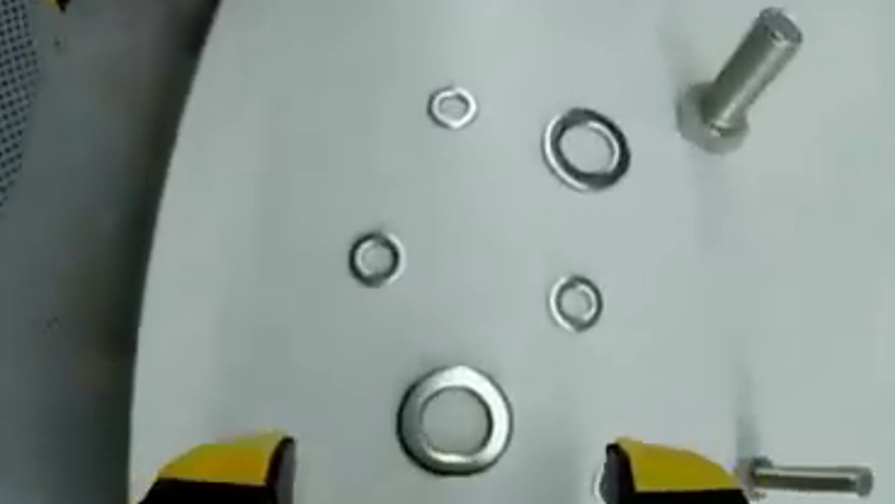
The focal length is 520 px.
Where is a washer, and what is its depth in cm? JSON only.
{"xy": [466, 379], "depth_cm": 16.0}
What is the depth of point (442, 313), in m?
0.17
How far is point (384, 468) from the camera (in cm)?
14.9
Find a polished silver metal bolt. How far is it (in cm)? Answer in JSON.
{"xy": [714, 107], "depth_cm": 18.1}
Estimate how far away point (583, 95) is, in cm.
20.4
